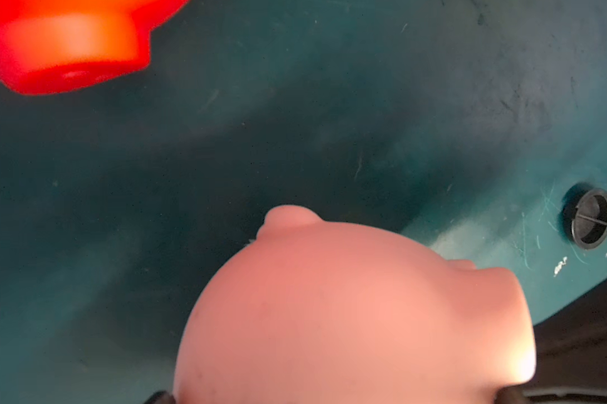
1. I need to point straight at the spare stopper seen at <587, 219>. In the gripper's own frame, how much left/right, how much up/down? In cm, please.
Right by 14.8 cm / down by 3.7 cm.
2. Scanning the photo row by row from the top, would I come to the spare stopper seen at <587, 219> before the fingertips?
Yes.
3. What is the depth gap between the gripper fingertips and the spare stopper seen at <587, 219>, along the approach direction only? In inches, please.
4.7 in.
